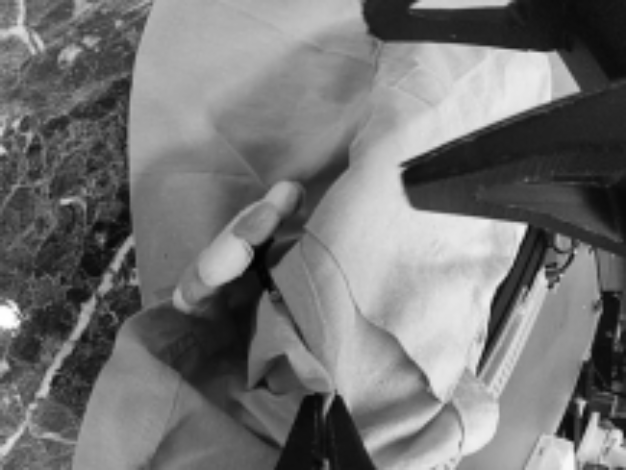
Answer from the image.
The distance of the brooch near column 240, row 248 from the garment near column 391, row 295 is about 2 inches.
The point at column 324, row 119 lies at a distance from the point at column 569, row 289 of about 23 inches.
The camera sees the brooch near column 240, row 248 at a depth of 4 inches.
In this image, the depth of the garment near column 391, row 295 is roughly 4 inches.
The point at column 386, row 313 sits 4 inches from the camera.
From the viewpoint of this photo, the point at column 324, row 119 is 8 inches away.
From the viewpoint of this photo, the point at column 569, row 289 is 19 inches away.
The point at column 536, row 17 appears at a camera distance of 3 inches.
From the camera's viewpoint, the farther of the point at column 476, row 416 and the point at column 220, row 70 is the point at column 220, row 70.
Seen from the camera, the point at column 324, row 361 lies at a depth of 4 inches.
